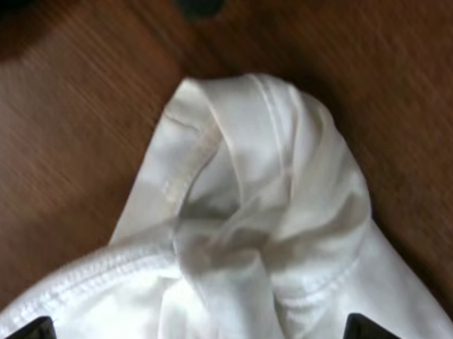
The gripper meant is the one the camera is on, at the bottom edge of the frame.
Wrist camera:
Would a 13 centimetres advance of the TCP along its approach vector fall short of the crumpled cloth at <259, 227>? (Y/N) N
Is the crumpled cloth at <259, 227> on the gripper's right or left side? right
